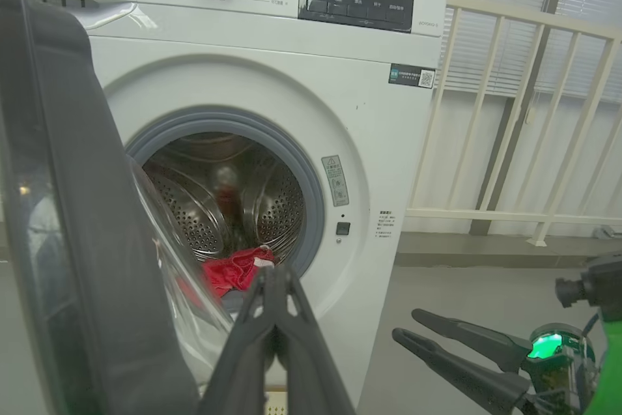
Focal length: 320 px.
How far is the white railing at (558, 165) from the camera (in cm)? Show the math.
Actual size ≈ 98.1 cm
Edges: (543, 246), (587, 22)
Size in the image = √((587 - 543)² + (246 - 22)²) = 228 px
Depth = focal length × actual size / size in the image = 320 × 98.1 / 228 = 137.7 cm
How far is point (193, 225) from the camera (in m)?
0.873
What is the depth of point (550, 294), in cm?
129.4
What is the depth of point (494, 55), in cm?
126.1
